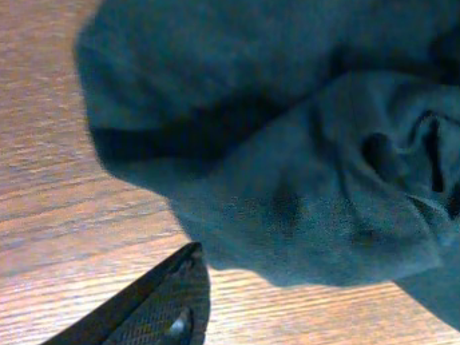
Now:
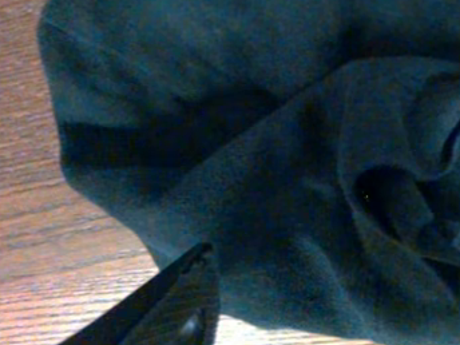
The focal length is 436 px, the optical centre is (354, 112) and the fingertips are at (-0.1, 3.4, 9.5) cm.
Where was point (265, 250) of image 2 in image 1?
[281, 219]
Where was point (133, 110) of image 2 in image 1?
[155, 116]
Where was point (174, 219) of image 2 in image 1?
[209, 198]
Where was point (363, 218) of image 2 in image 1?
[361, 171]
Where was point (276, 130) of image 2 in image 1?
[285, 129]
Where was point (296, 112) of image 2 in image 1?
[300, 116]
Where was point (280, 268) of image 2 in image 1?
[294, 231]
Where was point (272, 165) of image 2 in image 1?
[283, 155]
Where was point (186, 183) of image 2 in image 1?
[220, 169]
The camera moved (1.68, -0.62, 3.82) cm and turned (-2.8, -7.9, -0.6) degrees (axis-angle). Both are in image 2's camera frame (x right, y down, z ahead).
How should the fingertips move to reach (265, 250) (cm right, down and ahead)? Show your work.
In image 1: (281, 219)
Lens distortion: small
Without the rotation = (281, 219) rotated by (2.8, 7.9, 0.6) degrees = (341, 195)
Disparity in x = 341 - 265 = 76 px
Pixels from centre = 341 - 354 = -13 px
Depth = (focal length · move right - pixels from centre · move ahead) / disparity = (436 · 1.68 - (-13) · 3.82) / 76 = (732.48 - (-49.66)) / 76 = 782.14 / 76 = 10.3 cm
Right of the camera = (x - centre x) · depth / focal length = (265 - 354) · 10.3 / 436 = -2.1 cm
Down from the camera = (y - centre y) · depth / focal length = (250 - 112) · 10.3 / 436 = 3.3 cm
From the fingertips = (right, down, depth) - fingertips = (-2.1, 3.3, 10.3) - (-0.1, 3.4, 9.5) = (-2.0, -0.1, 0.8) cm
Is that point where the fingertips would close? maybe
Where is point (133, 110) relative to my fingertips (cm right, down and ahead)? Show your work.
In image 1: (155, 116)
Lens distortion: small
Without the rotation = (155, 116) rotated by (2.8, 7.9, 0.6) degrees = (224, 93)
Disparity in x = 224 - 133 = 91 px
Pixels from centre = 224 - 354 = -130 px
Depth = (focal length · move right - pixels from centre · move ahead) / disparity = (436 · 1.68 - (-130) · 3.82) / 91 = (732.48 - (-496.6)) / 91 = 1229.08 / 91 = 13.5 cm
Right of the camera = (x - centre x) · depth / focal length = (133 - 354) · 13.5 / 436 = -6.8 cm
Down from the camera = (y - centre y) · depth / focal length = (110 - 112) · 13.5 / 436 = -0.1 cm
From the fingertips = (right, down, depth) - fingertips = (-6.8, -0.1, 13.5) - (-0.1, 3.4, 9.5) = (-6.7, -3.5, 4.0) cm
Is that point where the fingertips would close? no
